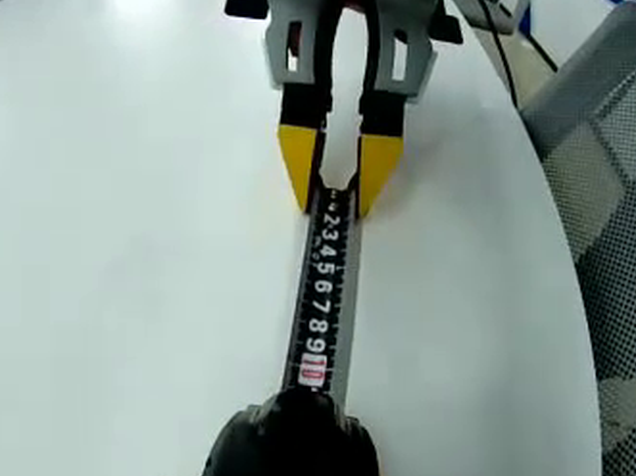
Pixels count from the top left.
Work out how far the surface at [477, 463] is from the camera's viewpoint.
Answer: 15.3 cm
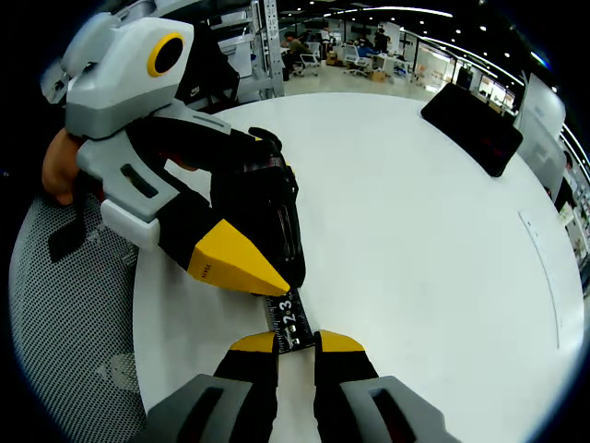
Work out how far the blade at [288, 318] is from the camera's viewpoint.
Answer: 11.1 cm
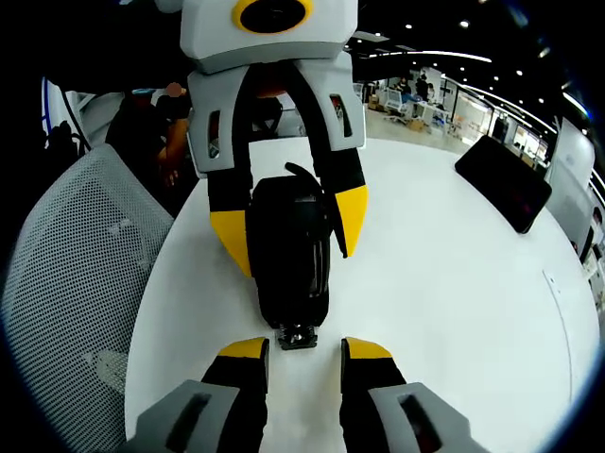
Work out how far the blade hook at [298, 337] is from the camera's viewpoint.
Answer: 12.2 cm
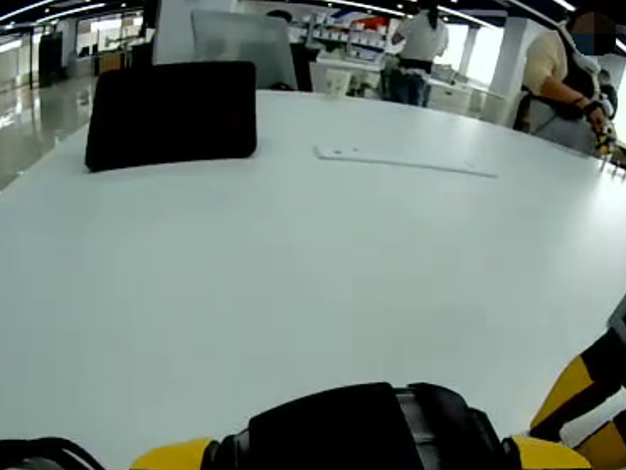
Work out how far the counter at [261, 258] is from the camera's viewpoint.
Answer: 27.2 cm
